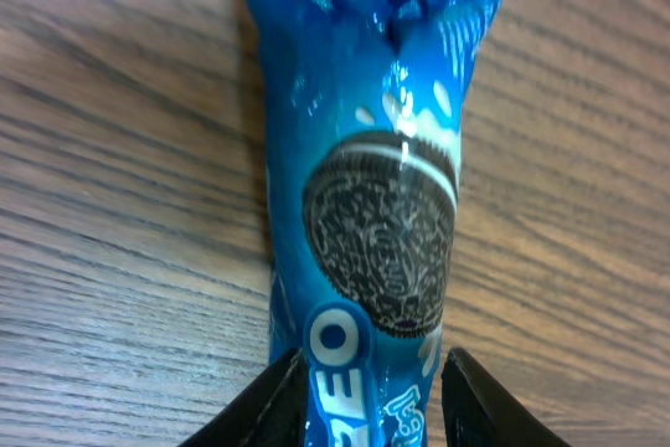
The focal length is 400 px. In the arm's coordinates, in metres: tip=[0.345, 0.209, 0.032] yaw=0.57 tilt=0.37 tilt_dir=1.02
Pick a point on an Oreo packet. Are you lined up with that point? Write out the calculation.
Oreo packet: pixel (367, 60)
Where the gripper would land: (372, 369)
Offset right in the image ≈ 0.000 m
Offset up in the image ≈ 0.068 m
Image right, in the arm's axes = (cos(yaw), sin(yaw)) = (cos(0.57), sin(0.57)) = (0.842, 0.540)
Image up, in the arm's axes = (-sin(yaw), cos(yaw)) = (-0.540, 0.842)
Move = offset right * image right + offset up * image up = 0.000 * (0.842, 0.540) + 0.068 * (-0.540, 0.842) = (-0.037, 0.057) m
Target = tip + move = (0.345, 0.209) + (-0.037, 0.057) = (0.308, 0.266) m
Length of the move = sqrt((-0.037)^2 + 0.057^2) = 0.068 m
Lined up (within 0.02 m)? 0.068 >= 0.02, so no
